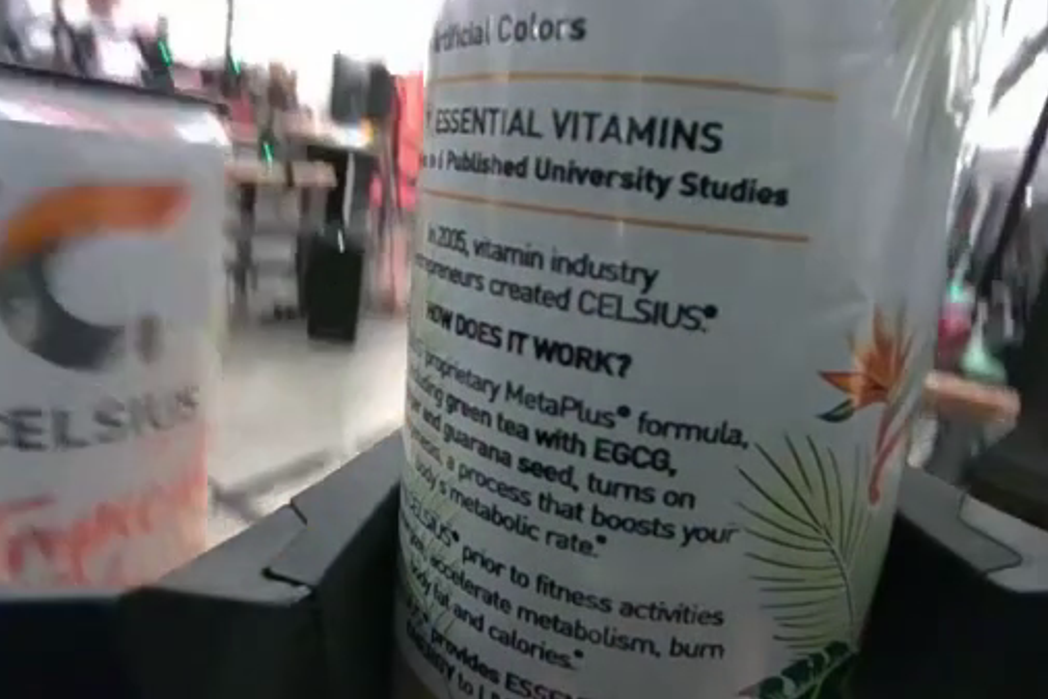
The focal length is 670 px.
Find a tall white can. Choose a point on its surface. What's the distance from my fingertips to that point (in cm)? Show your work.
Where the fingertips would meet: at (606, 450), depth ≈ 11.0 cm
Tall white can: at (694, 117), depth ≈ 5.3 cm
Ahead = object depth - fingertip depth = 5.3 - 11.0 = -5.7 cm
Right of the fingertips ≈ 0.2 cm
Down from the fingertips ≈ -3.6 cm
Distance = √(ahead² + right² + down²) = √((-5.7)² + 0.2² + (-3.6)²) = 6.7 cm
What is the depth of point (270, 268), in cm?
384.4
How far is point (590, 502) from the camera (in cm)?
5.8
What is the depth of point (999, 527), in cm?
6.7
